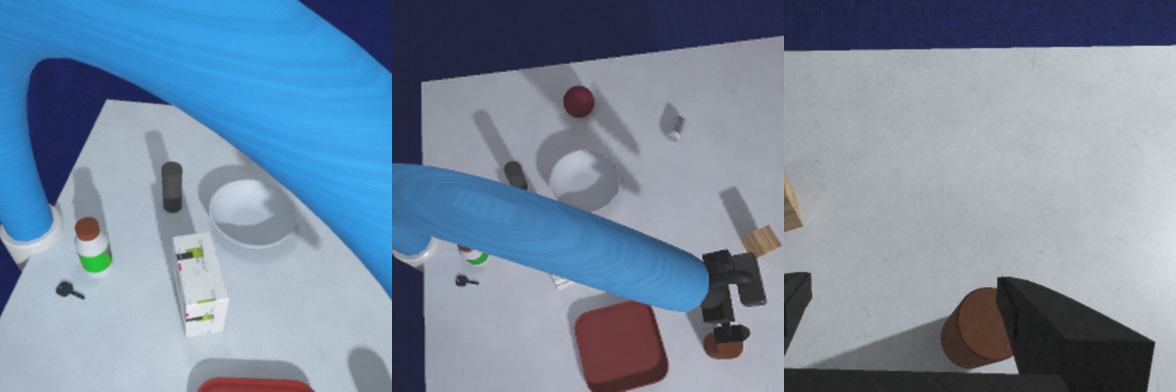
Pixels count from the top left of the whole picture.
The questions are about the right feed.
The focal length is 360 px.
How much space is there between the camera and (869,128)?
1.222 feet

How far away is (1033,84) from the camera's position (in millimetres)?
456

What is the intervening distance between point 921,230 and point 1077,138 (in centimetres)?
21.1

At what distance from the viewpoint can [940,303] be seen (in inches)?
11.92

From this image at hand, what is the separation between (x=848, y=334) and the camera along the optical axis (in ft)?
0.894

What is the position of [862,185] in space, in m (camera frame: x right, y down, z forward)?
(-0.118, -0.011, 0.338)

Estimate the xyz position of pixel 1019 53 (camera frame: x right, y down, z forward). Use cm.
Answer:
(4.6, -18.4, 47.9)

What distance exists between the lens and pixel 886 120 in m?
0.383

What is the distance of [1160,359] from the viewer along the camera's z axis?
1.068ft

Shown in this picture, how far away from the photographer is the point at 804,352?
0.848 feet

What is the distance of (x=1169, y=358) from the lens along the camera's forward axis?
32.8cm
